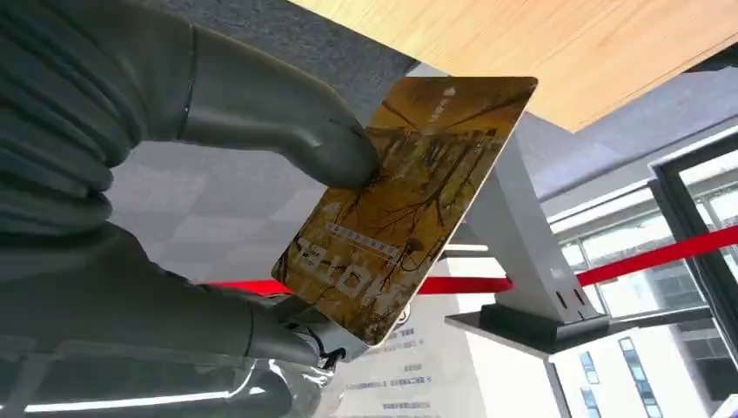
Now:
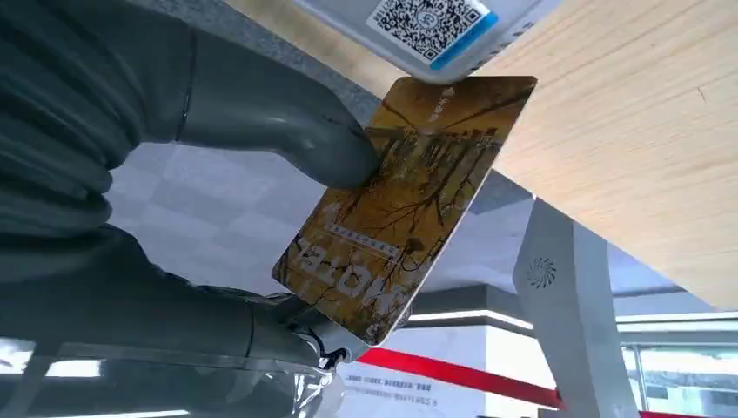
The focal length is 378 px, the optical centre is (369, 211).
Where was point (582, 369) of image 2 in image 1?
[522, 250]
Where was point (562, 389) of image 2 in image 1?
[510, 273]
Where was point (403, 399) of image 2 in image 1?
[392, 349]
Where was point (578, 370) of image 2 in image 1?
[519, 252]
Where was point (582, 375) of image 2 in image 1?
[523, 255]
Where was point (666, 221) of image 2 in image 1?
[484, 38]
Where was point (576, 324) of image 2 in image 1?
[508, 215]
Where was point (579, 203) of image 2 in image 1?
[414, 36]
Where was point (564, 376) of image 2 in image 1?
[509, 262]
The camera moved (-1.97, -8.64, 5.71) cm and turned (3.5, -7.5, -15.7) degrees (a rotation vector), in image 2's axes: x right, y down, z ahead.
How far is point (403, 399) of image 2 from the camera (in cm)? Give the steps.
Match in image 1: (392, 349)
Lens distortion: small
Without the rotation = (392, 349) rotated by (-3.5, 7.5, 15.7) degrees = (400, 385)
Parallax in y = 385 - 399 = -14 px
Pixels from centre = 385 - 211 = 174 px
Depth = (focal length * move down - pixels from centre * move ahead) / parallax = (378 * (-8.64) - 174 * 5.71) / (-14) = (-3265.92 - 993.54) / (-14) = -4259.46 / (-14) = 304.2 cm
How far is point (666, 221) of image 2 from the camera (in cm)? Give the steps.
Match in image 1: (484, 38)
Lens distortion: small
Without the rotation = (484, 38) rotated by (-3.5, 7.5, 15.7) degrees = (578, 101)
Parallax in y = 101 - 221 = -120 px
Pixels from centre = 101 - 211 = -110 px
Depth = (focal length * move down - pixels from centre * move ahead) / parallax = (378 * (-8.64) - (-110) * 5.71) / (-120) = (-3265.92 - (-628.1)) / (-120) = -2637.82 / (-120) = 22.0 cm
